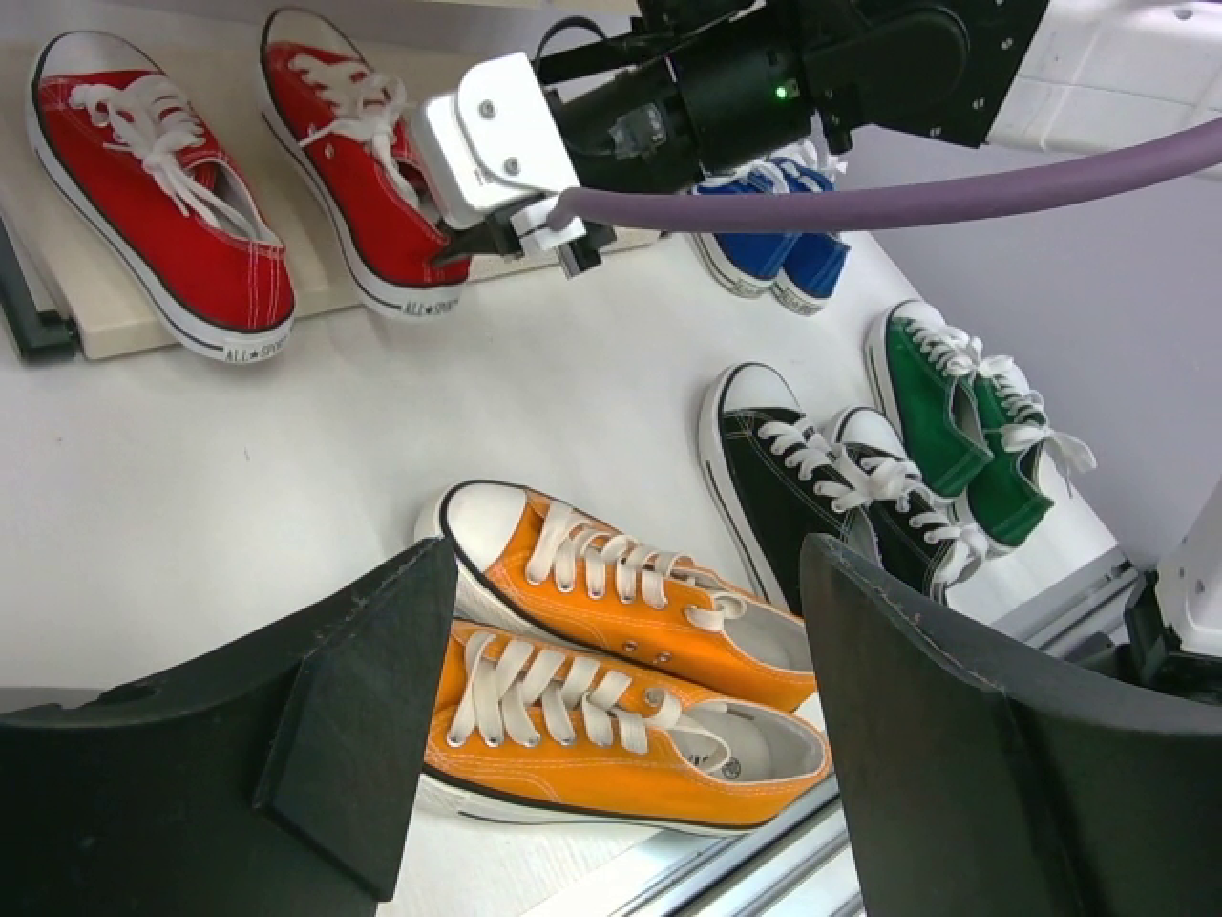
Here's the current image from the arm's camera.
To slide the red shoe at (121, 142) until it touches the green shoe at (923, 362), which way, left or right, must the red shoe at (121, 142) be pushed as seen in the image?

Right

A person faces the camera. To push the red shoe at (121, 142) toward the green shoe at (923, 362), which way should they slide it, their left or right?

Left

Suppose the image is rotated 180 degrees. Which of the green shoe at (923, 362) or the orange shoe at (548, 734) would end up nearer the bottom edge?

The green shoe

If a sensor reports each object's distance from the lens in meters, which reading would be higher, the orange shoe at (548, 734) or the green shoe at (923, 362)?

The green shoe

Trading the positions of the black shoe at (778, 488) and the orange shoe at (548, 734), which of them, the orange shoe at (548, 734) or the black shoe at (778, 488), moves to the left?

The black shoe

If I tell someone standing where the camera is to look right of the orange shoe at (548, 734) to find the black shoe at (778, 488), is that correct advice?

Yes

